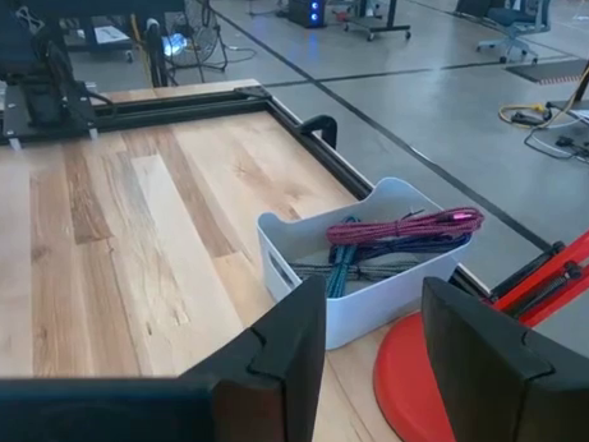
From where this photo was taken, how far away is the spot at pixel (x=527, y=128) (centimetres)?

284.4 centimetres

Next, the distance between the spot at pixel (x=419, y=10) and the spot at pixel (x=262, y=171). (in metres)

5.700 metres

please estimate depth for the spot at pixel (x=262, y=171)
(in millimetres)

622 millimetres

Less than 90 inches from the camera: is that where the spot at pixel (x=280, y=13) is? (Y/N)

N

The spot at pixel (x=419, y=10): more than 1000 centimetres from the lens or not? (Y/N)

N

